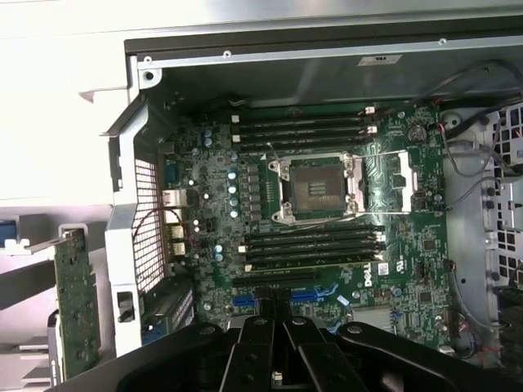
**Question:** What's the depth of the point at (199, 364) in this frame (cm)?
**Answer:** ~9cm

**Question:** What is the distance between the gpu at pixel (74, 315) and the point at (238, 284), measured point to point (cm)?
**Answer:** ~16cm

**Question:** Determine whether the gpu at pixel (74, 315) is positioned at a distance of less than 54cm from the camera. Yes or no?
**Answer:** yes

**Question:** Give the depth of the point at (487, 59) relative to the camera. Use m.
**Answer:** ~0.25m

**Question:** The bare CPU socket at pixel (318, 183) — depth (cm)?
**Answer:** ~35cm

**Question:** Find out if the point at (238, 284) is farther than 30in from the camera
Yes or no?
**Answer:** no

